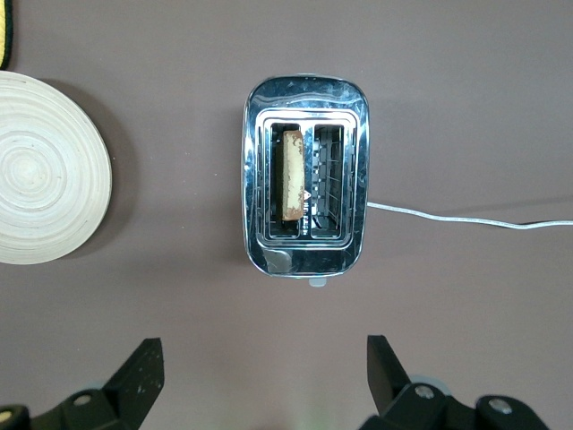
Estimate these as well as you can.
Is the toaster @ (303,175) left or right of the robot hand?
Right
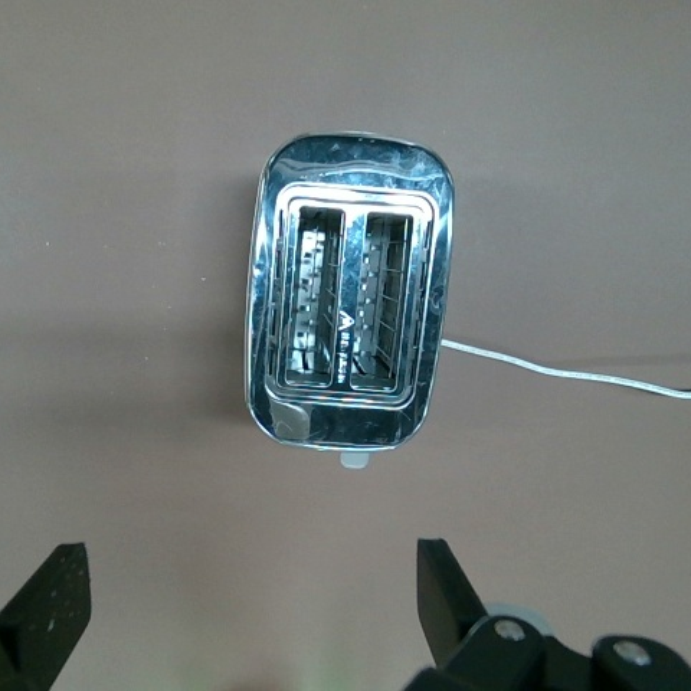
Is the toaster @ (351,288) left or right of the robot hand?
Right
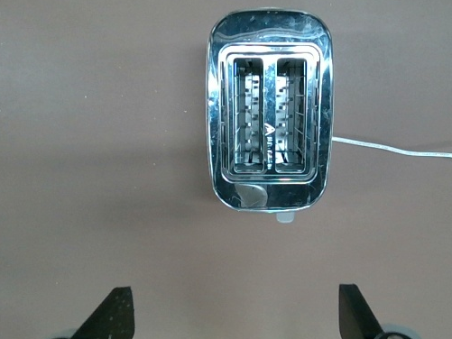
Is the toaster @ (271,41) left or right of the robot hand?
Right
